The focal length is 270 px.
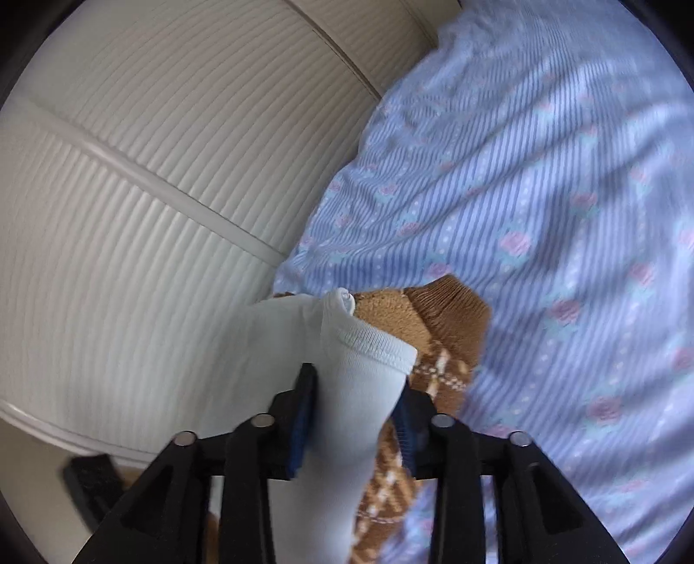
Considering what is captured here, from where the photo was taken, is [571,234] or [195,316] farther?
[195,316]

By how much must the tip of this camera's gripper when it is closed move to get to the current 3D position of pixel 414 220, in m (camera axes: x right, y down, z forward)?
(0.062, -0.114, 0.122)

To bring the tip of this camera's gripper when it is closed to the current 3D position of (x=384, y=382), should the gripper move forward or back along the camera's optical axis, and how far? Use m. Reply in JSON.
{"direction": "back", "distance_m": 0.036}

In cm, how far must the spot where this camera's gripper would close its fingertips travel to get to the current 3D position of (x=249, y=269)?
67.3

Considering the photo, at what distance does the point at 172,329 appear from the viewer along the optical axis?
1.968ft

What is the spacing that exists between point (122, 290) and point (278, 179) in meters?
0.552

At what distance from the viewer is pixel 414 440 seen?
0.236ft

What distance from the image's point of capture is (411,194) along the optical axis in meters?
0.274

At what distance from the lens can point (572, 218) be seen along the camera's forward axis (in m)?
0.143

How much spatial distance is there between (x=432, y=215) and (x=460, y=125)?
14.2 cm

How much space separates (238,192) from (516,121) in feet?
2.260

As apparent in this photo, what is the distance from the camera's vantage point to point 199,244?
60.9cm

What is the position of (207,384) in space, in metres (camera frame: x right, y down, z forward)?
(-0.432, 0.257, 0.689)

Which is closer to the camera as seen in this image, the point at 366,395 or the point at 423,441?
the point at 423,441

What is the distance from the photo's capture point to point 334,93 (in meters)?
0.766

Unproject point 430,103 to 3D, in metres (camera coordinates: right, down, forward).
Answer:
(0.119, -0.293, 0.311)

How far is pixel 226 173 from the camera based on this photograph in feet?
2.044

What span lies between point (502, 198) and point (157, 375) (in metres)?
0.837

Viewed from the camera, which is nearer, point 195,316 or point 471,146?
point 471,146

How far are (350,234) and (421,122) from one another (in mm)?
199

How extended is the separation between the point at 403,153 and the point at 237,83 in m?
0.656

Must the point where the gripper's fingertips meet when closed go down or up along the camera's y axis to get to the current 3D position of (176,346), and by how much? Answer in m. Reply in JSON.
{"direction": "down", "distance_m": 0.096}

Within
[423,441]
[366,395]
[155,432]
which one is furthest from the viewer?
[155,432]

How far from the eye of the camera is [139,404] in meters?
0.545

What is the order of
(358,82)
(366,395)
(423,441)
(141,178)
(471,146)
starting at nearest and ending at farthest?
(423,441) → (366,395) → (471,146) → (141,178) → (358,82)

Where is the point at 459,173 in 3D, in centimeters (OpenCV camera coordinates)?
(10.9, -12.6, 23.1)

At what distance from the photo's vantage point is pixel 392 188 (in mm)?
299
